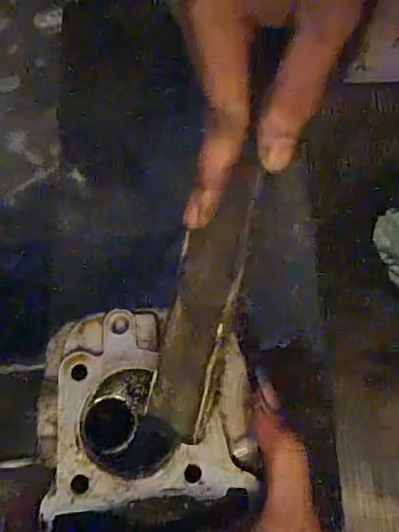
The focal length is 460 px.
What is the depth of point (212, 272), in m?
0.20
